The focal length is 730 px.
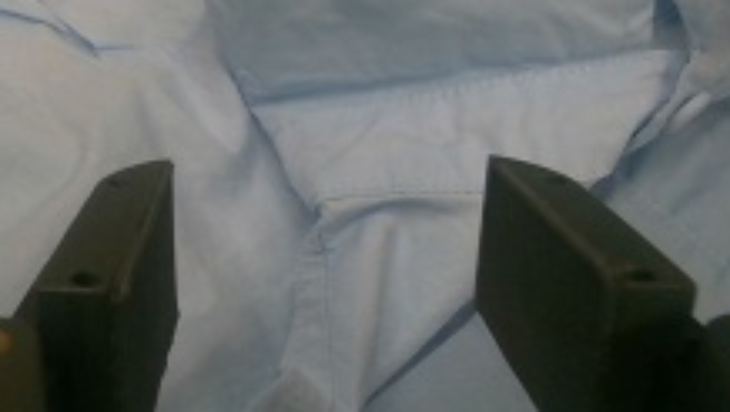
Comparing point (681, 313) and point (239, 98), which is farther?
point (239, 98)

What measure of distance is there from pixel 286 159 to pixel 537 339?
0.272ft

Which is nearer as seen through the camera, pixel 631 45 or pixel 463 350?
pixel 463 350

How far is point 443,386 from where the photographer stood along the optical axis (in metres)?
0.144

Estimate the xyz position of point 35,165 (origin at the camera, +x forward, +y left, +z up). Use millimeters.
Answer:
(152, 73, 9)

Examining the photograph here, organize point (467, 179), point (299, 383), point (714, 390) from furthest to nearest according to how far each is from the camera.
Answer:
point (467, 179) > point (299, 383) > point (714, 390)

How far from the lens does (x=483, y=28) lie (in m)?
0.156

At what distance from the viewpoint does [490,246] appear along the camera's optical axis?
101mm

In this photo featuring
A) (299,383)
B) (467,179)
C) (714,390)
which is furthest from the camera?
(467,179)

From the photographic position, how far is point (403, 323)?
13.5 centimetres

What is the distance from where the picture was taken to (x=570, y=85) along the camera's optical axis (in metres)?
0.169

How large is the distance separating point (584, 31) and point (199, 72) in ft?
0.283

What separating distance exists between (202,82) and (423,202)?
0.060 m

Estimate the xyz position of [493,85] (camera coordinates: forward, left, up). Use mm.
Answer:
(167, -28, 27)

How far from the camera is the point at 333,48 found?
0.157m

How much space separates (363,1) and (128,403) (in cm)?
9.9

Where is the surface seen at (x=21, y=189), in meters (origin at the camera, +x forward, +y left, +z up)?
(0.150, 0.075, 0.004)

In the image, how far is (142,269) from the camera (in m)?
0.079

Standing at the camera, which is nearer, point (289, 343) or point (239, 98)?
point (289, 343)

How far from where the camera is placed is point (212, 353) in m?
0.129

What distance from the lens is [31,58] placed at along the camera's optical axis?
168 millimetres

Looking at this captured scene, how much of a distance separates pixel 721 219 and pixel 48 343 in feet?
0.467

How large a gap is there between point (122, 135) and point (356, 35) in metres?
0.056
